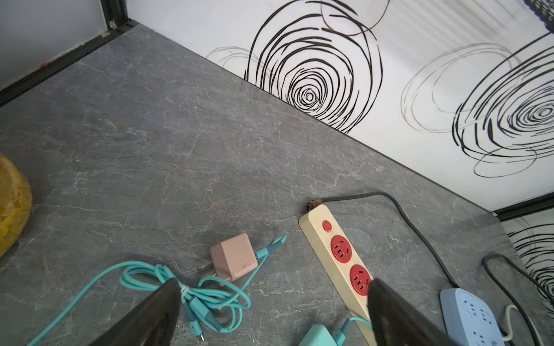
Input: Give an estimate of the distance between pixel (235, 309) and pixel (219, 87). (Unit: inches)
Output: ~14.2 in.
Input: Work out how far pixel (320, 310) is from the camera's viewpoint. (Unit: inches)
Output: ~10.1 in.
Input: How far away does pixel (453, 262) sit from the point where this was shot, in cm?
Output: ~42.4 cm.
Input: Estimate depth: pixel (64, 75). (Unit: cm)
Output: ~27.3 cm.
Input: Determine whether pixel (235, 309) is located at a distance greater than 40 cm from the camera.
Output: No.
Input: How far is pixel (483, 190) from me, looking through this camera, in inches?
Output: ~23.8 in.
